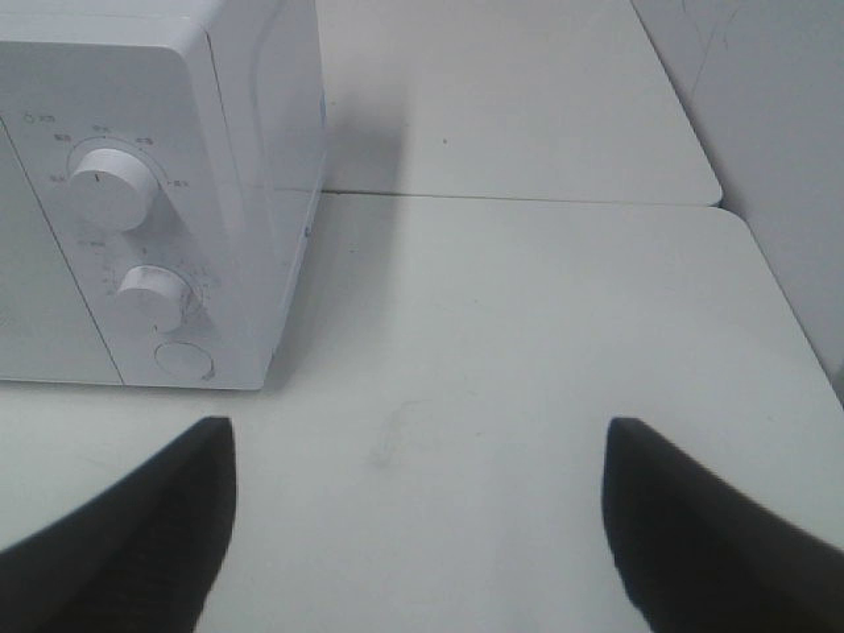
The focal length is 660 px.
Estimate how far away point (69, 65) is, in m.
0.284
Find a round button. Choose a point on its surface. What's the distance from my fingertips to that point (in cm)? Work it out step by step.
Where the fingertips would meet: at (423, 461), depth ≈ 12.0 cm
Round button: at (115, 190), depth ≈ 30.8 cm
Forward = object depth − fingertip depth = 30.8 − 12.0 = 18.8 cm
Right of the fingertips ≈ -14.2 cm
Down from the fingertips ≈ -7.8 cm
Distance = √(forward² + right² + down²) = √(18.8² + (-14.2)² + (-7.8)²) = 24.8 cm
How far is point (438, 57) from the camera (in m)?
0.830
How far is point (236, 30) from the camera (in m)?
0.348
